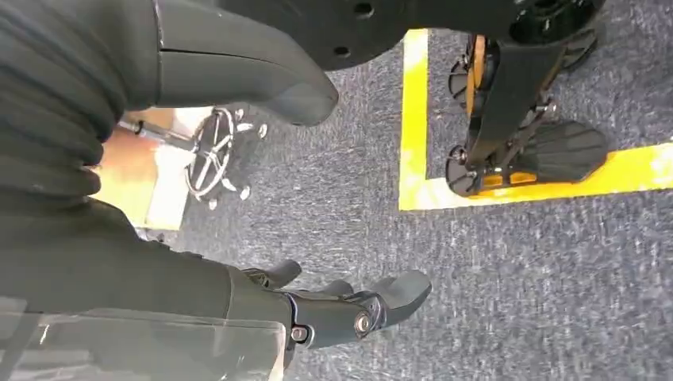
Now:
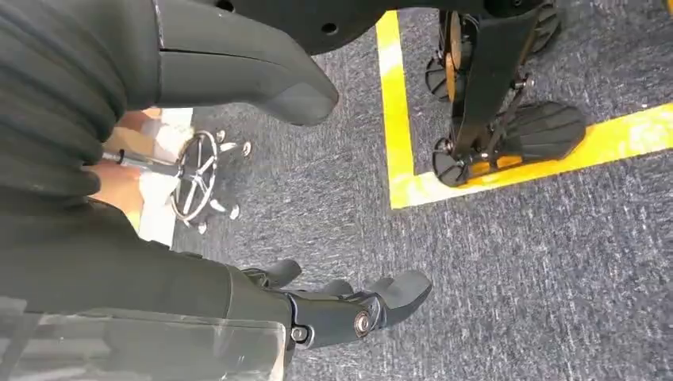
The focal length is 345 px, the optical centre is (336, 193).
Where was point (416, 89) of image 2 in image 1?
[438, 91]
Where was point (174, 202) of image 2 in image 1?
[187, 175]
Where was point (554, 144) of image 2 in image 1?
[571, 167]
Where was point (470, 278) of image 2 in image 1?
[468, 290]
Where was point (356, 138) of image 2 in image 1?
[372, 134]
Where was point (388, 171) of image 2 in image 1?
[400, 172]
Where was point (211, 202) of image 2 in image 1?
[223, 181]
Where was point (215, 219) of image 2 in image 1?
[226, 197]
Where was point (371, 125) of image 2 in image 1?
[388, 123]
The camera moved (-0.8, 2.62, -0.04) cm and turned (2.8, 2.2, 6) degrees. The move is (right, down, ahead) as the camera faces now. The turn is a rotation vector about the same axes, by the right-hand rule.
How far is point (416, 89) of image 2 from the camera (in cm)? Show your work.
Same point in image 1: (438, 91)
Lens distortion: small
Corrected for the turn = (438, 91) rotated by (-2.8, -2.2, -6) degrees = (412, 101)
Parallax in y = 101 − 89 = 12 px
Pixels from centre = 101 − 193 = -92 px
Depth = (focal length × move down − pixels from centre × move ahead) / parallax = (345 × 2.62 − (-92) × (-0.04)) / 12 = (903.9 − 3.68) / 12 = 900.22 / 12 = 75.0 cm
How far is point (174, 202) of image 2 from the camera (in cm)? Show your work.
Same point in image 1: (187, 175)
Lens distortion: small
Corrected for the turn = (187, 175) rotated by (-2.8, -2.2, -6) degrees = (171, 208)
Parallax in y = 208 − 202 = 6 px, too small to triangulate
Depth ≈ 128.9 cm
